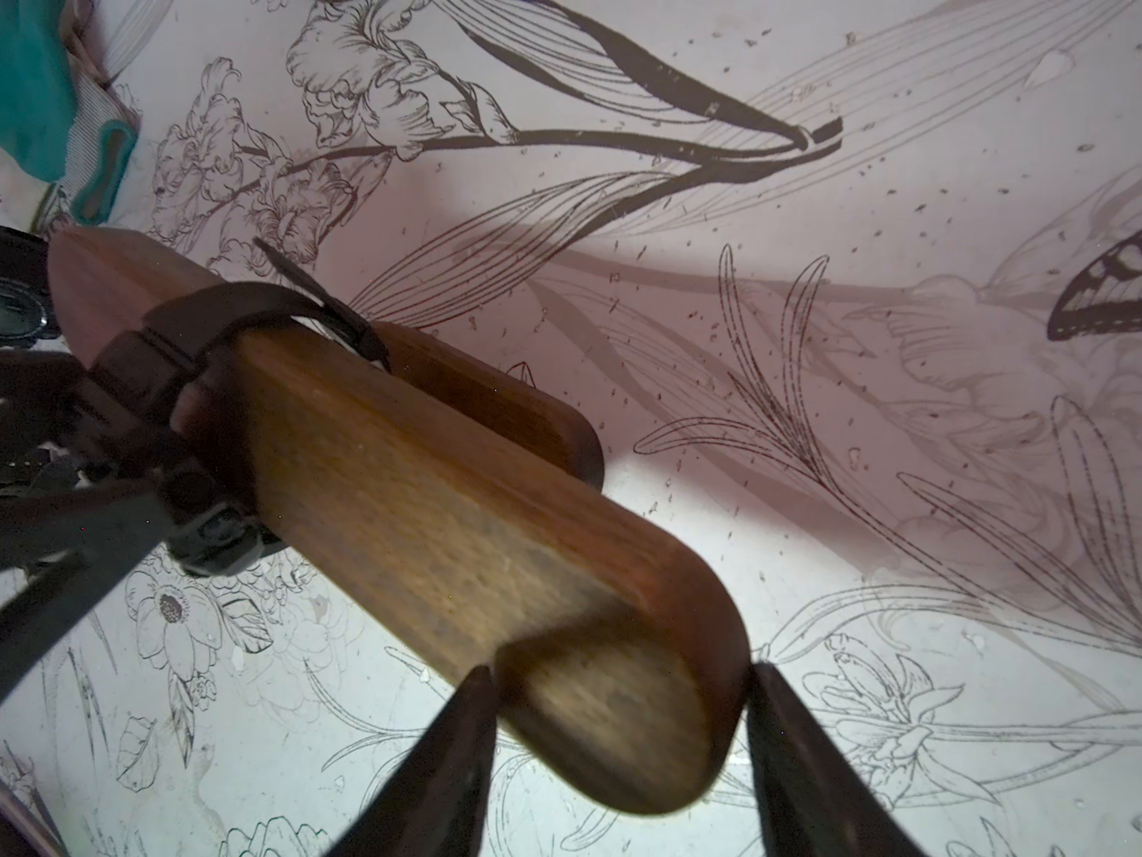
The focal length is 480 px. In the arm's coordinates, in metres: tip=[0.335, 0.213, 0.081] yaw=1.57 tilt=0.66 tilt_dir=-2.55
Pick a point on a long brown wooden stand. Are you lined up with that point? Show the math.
Long brown wooden stand: pixel (429, 482)
Where the gripper would land if it went straight down: (622, 695)
Offset right in the picture ≈ -0.035 m
Offset up in the picture ≈ 0.039 m
Picture right, in the arm's axes = (cos(yaw), sin(yaw)) = (cos(1.57), sin(1.57)) = (0.001, 1.000)
Picture up, in the arm's axes = (-sin(yaw), cos(yaw)) = (-1.000, 0.001)
Move = offset right * picture right + offset up * picture up = -0.035 * (0.001, 1.000) + 0.039 * (-1.000, 0.001) = (-0.039, -0.035) m
New position = tip + move = (0.335, 0.213) + (-0.039, -0.035) = (0.296, 0.178) m
Length of the move = sqrt((-0.039)^2 + (-0.035)^2) = 0.052 m
Lined up (within 0.02 m)? 0.052 >= 0.02, so no
